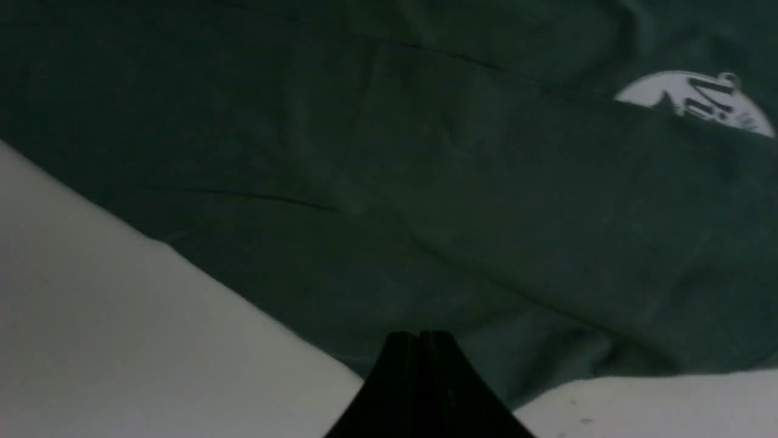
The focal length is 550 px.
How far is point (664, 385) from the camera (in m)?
0.261
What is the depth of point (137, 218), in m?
0.336
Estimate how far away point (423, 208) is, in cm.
29.3
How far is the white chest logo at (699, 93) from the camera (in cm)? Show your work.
True size: about 2.2 cm
Edges: (695, 116), (704, 75)
Size in pixels = sqrt((704 - 695)^2 + (116 - 75)^2) = 42 px
Distance from the camera = focal length * true size / size in pixels = 550 * 2.2 / 42 = 28.8 cm
